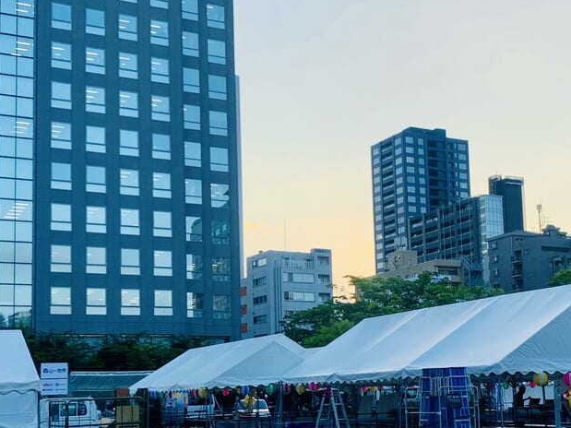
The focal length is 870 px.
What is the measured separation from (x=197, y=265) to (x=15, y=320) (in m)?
14.8

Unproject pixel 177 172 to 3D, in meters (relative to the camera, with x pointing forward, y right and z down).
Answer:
(69.28, -8.47, -3.15)

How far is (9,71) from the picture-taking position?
6499 centimetres

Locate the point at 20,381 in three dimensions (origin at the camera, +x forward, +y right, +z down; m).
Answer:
(17.12, -5.23, 3.32)

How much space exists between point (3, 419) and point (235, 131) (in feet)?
187

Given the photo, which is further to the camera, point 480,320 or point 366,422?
point 366,422

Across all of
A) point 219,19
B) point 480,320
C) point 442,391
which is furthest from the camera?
point 219,19

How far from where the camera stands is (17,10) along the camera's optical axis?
6660 cm

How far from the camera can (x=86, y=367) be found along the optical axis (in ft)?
193

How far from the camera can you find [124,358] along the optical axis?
5805cm

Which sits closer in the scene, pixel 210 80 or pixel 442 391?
pixel 442 391

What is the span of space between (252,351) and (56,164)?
40773 mm

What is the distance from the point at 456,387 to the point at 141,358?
4346 cm

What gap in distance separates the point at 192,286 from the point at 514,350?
53.6 meters

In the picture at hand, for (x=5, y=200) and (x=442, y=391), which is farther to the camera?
(x=5, y=200)

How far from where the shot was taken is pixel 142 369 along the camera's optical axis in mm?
56167

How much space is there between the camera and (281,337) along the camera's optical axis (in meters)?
29.8

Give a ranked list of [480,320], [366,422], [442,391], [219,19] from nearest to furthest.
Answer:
[442,391]
[480,320]
[366,422]
[219,19]

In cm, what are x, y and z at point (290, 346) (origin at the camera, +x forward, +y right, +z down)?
(2946, 16, 455)

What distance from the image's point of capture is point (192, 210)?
2742 inches

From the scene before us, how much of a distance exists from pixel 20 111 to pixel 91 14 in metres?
9.87

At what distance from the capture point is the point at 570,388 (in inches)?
713

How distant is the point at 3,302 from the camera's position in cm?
6147
